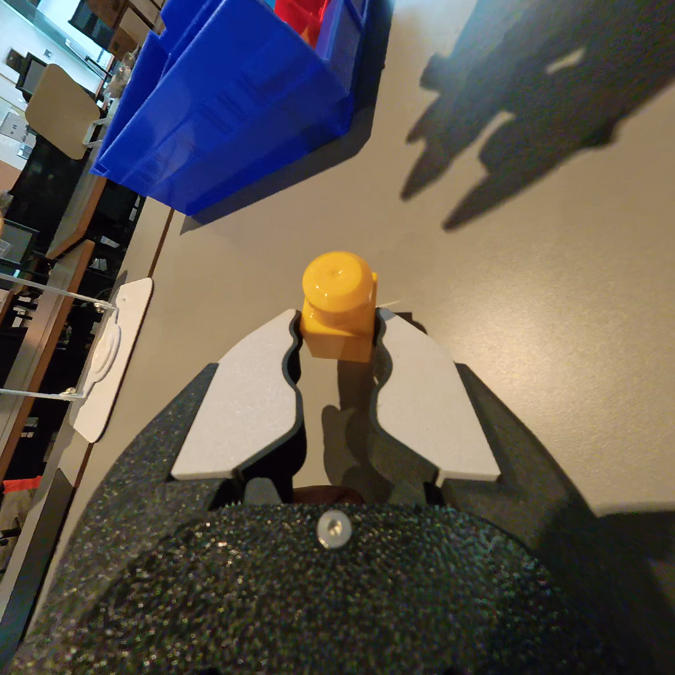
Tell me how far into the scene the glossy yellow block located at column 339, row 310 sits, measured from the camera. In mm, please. Estimated at 103 mm.
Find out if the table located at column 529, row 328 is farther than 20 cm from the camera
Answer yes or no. no
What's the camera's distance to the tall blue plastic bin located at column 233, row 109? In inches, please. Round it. 8 in from the camera.
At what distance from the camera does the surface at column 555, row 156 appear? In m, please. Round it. Its depth is about 0.13 m.
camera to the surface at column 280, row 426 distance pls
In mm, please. 73 mm.
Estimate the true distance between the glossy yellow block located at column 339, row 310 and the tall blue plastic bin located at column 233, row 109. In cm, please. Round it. The distance is about 21 cm.
